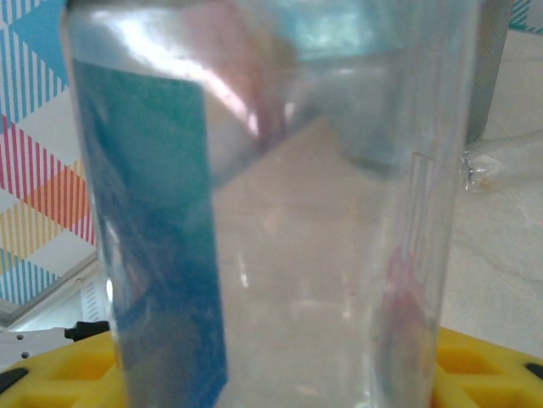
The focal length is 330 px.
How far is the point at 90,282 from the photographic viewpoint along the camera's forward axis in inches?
22.77

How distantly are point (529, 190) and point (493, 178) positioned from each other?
0.049 meters

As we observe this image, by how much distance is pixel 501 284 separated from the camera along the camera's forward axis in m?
0.337

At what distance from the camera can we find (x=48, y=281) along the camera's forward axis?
0.615 meters

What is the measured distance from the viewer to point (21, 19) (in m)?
0.393

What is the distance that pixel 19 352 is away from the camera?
269 mm

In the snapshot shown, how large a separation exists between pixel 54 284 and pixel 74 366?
66.3 cm

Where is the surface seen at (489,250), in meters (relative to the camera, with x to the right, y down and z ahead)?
(0.242, 0.049, 0.360)

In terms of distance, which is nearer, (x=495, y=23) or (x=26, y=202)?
(x=495, y=23)

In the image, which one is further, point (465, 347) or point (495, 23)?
point (495, 23)

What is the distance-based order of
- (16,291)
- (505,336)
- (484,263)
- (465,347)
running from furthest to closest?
1. (16,291)
2. (484,263)
3. (505,336)
4. (465,347)

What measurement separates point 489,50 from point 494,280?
0.241 m

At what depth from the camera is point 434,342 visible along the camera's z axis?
0.072 m

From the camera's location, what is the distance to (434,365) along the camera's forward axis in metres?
0.067

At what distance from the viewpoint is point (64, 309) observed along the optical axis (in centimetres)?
56.5

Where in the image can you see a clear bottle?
(296, 256)

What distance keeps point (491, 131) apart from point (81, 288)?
689 mm

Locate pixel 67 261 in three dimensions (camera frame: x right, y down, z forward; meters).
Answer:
(-0.368, 0.103, 0.609)
